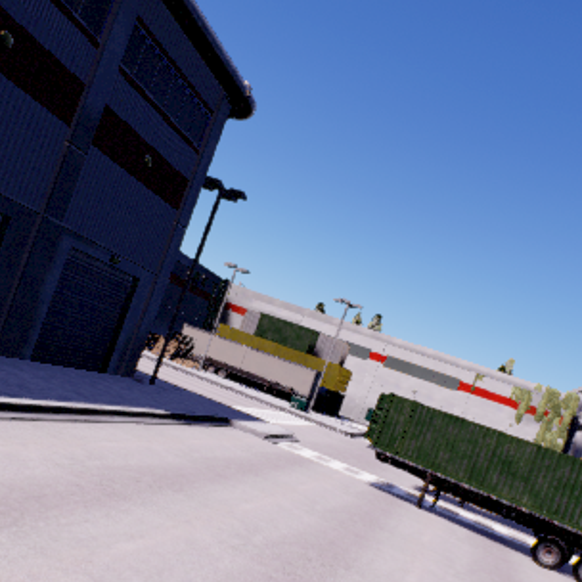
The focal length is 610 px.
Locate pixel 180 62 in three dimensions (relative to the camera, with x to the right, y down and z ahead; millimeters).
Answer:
(-4406, -8902, 25807)

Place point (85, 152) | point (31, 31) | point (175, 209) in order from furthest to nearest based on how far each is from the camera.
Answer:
point (175, 209) > point (85, 152) > point (31, 31)

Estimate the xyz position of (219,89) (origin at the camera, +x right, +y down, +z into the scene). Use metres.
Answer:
(-3.26, -8.87, 29.03)

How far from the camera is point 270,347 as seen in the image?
6635 cm

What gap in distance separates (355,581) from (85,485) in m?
5.06

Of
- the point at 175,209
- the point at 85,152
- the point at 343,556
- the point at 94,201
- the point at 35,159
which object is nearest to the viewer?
the point at 343,556

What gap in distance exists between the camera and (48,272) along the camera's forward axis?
856 inches

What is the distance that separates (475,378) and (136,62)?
56.8 meters

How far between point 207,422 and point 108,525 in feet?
50.0

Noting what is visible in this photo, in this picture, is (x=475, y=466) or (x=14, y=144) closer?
(x=14, y=144)

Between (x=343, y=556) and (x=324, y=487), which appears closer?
(x=343, y=556)

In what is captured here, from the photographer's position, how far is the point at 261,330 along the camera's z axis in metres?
66.8

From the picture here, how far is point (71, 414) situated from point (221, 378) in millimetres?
41583

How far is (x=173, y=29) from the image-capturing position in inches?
977

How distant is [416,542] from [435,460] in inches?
250

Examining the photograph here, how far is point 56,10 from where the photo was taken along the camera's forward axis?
63.5 feet

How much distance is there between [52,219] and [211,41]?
9552mm

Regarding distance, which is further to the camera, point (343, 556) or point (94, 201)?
point (94, 201)

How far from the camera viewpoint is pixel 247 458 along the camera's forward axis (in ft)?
62.8

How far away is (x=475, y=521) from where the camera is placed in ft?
76.7

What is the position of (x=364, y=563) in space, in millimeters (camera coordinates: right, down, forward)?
(1469, 5468, 11624)

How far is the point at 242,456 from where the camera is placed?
19106 millimetres

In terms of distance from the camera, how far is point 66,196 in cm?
2130
